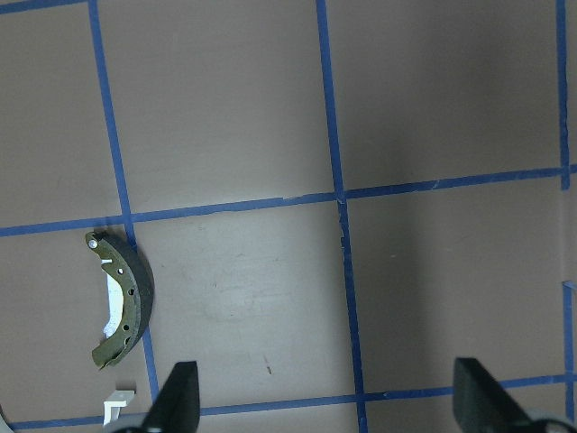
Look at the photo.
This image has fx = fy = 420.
What distance separates the point at column 561, row 69 from the camera?
43.4 centimeters from the camera.

Given 91 centimeters, is the point at column 307, row 236 nearer the camera than that?
yes

How far does the camera sit from the point at column 16, row 237?
That's 47.7 centimeters.

How far is the point at column 41, row 246 from me, looking through this camera?
I'd say 47.8 centimeters.

i need the depth for the point at column 433, row 409
Somewhere near 48.9 centimeters.

For the log: distance between the point at column 307, row 236 and the point at column 433, row 409?
My estimate is 25.3 centimeters.

For this image, determine the depth of the point at column 531, row 316.
Looks like 47.0 centimeters.

What's the distance to the point at column 352, row 266 from the camera position?
Close to 46.9 centimeters.

